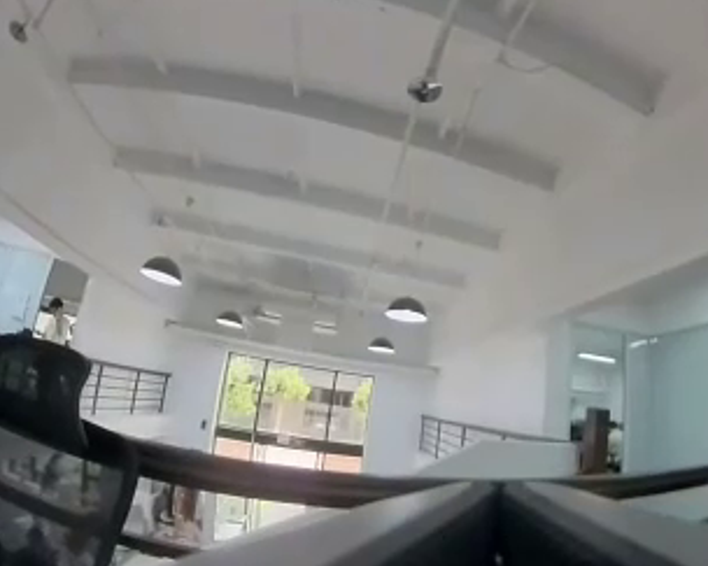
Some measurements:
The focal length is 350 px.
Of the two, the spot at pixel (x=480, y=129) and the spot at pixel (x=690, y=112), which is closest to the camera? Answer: spot at pixel (x=690, y=112)
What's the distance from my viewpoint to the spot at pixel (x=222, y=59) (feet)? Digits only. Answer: 10.3
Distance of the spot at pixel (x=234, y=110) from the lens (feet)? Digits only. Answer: 12.3
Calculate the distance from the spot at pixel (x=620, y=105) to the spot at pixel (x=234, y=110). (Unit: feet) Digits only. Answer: 12.1
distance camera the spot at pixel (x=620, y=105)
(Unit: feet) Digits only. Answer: 6.8
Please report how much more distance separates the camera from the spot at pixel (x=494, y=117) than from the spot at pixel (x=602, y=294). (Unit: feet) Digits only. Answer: 1.6
